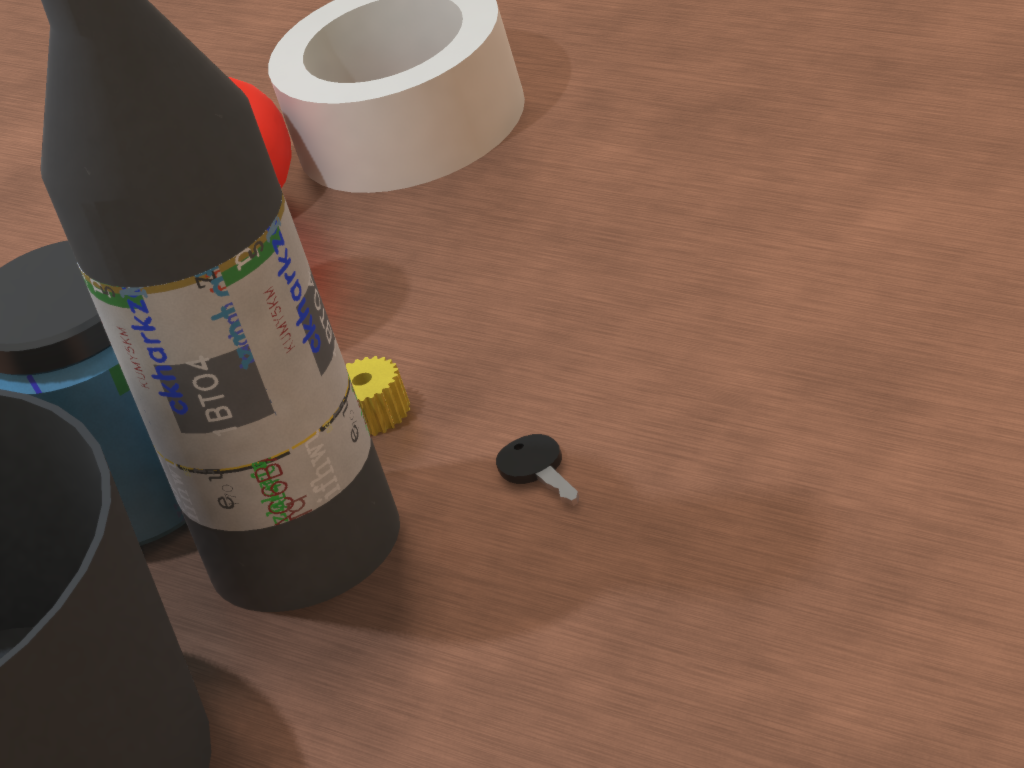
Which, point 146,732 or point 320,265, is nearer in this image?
point 146,732

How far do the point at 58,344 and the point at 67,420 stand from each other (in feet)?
0.253

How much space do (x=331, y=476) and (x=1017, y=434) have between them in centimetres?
24.9

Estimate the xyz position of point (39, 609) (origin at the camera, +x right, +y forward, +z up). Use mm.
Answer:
(-179, 1073, -85)

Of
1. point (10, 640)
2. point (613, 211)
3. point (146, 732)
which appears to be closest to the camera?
point (146, 732)

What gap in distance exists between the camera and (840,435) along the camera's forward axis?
1.052 metres

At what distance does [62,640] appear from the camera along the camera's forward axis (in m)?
0.898

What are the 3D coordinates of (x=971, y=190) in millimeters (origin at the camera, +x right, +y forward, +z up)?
(188, 1159, 79)

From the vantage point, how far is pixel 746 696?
0.952 m

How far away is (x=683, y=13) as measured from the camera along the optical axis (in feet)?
4.399

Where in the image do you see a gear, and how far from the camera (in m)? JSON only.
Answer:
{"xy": [379, 392], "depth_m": 1.121}

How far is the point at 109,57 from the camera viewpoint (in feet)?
3.079

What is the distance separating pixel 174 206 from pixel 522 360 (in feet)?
0.758

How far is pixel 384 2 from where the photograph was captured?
1.327 meters

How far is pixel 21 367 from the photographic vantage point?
1058 mm

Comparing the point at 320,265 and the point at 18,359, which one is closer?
the point at 18,359

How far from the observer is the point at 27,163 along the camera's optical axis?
139.0cm
